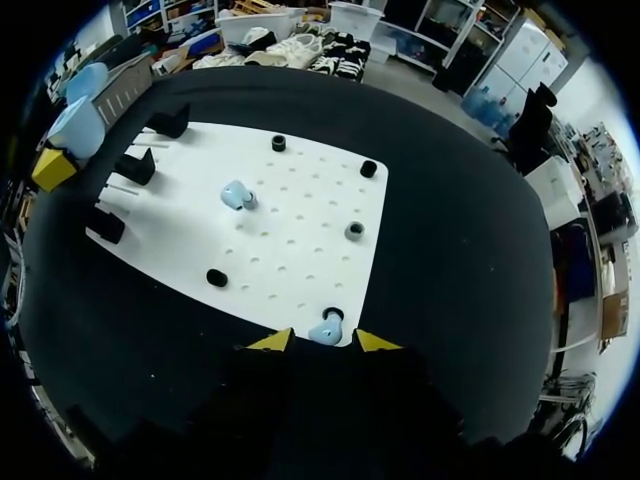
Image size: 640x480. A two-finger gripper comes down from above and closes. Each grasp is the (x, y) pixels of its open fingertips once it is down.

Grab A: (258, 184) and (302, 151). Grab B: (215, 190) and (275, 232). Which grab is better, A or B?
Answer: B

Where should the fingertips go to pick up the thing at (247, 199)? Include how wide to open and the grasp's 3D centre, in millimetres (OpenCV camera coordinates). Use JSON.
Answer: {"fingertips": [[216, 213], [270, 201]], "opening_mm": 41, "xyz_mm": [-58, -31, 139]}

